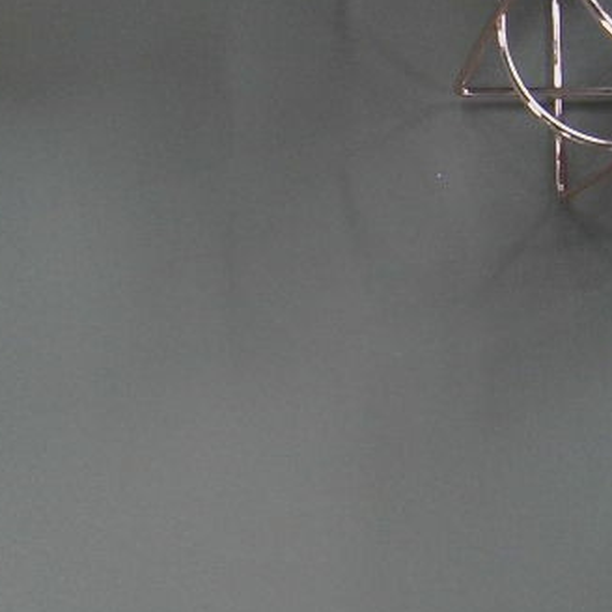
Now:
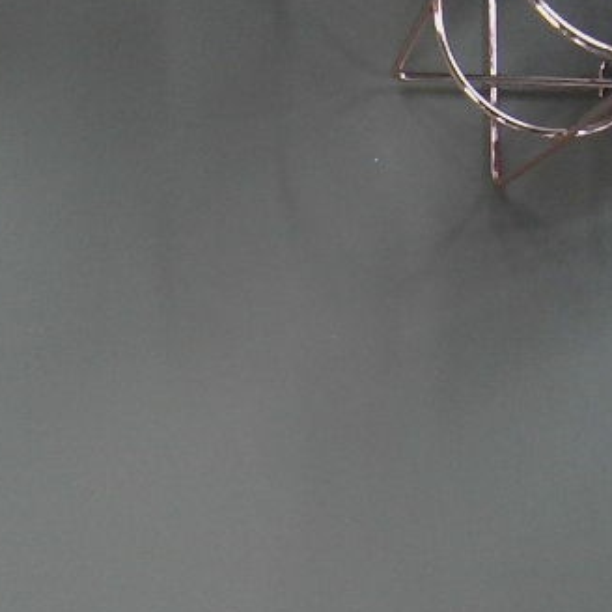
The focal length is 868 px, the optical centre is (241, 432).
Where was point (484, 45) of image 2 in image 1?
[547, 58]
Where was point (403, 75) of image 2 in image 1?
[466, 91]
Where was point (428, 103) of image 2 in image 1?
[490, 118]
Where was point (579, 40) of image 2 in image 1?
out of view
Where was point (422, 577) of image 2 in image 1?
[491, 593]
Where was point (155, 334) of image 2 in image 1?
[222, 354]
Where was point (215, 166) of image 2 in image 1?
[279, 187]
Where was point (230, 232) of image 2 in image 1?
[294, 251]
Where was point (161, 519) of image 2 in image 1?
[229, 536]
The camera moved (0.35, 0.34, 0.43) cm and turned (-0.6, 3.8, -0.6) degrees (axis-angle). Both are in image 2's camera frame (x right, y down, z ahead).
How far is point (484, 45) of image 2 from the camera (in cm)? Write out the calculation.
In image 1: (547, 58)
Lens distortion: small
Corrected for the turn = (547, 58) rotated by (0.6, -3.8, 0.6) degrees = (489, 58)
Disparity in y = 58 - 45 = 13 px
Pixels from centre = 58 - 432 = -374 px
Depth = (focal length * move down - pixels from centre * move ahead) / disparity = (868 * 0.34 - (-374) * 0.43) / 13 = (295.12 - (-160.82)) / 13 = 455.94 / 13 = 35.1 cm
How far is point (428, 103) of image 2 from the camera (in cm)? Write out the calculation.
In image 1: (490, 118)
Lens distortion: small
Corrected for the turn = (490, 118) rotated by (0.6, -3.8, 0.6) degrees = (433, 115)
Disparity in y = 115 - 103 = 12 px
Pixels from centre = 115 - 432 = -317 px
Depth = (focal length * move down - pixels from centre * move ahead) / disparity = (868 * 0.34 - (-317) * 0.43) / 12 = (295.12 - (-136.31)) / 12 = 431.43 / 12 = 36.0 cm
